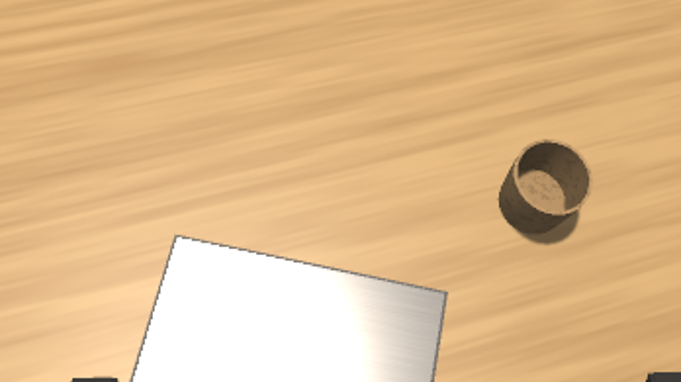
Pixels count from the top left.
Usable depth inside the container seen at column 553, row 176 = 1 in
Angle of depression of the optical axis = 68°
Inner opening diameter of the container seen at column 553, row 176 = 1 in
